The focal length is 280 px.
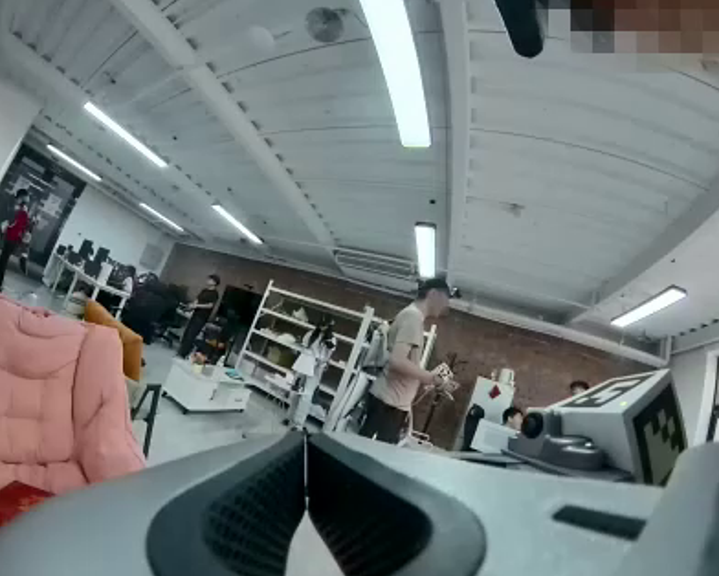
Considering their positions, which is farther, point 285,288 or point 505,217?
point 285,288

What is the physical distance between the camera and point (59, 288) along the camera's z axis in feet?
10.775

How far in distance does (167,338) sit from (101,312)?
399.7 cm

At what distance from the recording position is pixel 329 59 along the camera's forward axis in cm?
163.0

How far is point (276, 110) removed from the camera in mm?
2213

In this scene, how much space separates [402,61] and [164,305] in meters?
3.977

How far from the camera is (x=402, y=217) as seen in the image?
3383 millimetres

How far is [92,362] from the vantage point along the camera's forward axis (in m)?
0.678

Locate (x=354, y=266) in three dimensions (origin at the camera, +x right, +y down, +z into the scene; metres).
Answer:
(-0.073, -0.360, 4.710)

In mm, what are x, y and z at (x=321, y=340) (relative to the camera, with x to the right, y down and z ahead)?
(-391, 556, 2881)

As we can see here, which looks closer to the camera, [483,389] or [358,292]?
[483,389]

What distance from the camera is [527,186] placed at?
219.1 cm

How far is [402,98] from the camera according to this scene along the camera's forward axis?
4.718 ft

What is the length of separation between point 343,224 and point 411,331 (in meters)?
2.700

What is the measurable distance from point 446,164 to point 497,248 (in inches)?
55.66

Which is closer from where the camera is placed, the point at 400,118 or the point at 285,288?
the point at 400,118

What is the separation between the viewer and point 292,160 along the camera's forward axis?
2902 millimetres
